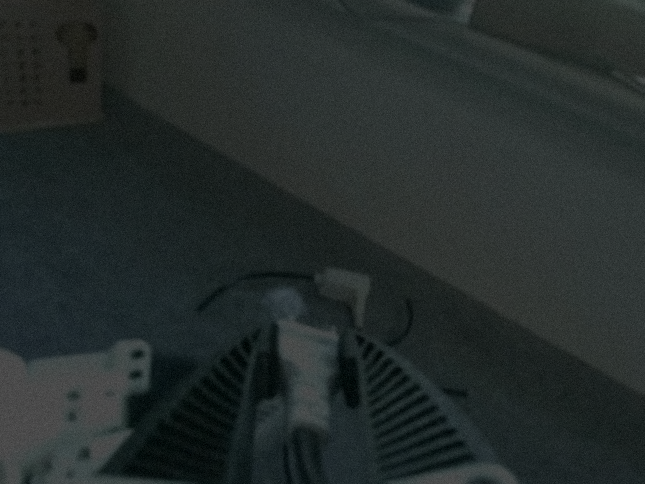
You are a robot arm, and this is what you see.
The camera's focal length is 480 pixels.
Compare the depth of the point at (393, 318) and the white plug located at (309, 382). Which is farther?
the point at (393, 318)
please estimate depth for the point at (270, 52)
58.4 centimeters
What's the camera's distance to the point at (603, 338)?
48.7 centimeters
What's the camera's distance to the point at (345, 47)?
52.4 centimeters
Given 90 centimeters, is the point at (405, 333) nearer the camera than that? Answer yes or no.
yes
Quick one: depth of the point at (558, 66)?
38.6 centimeters
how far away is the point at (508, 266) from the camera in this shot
51.9 centimeters
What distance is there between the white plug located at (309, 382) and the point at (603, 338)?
48.0 centimeters
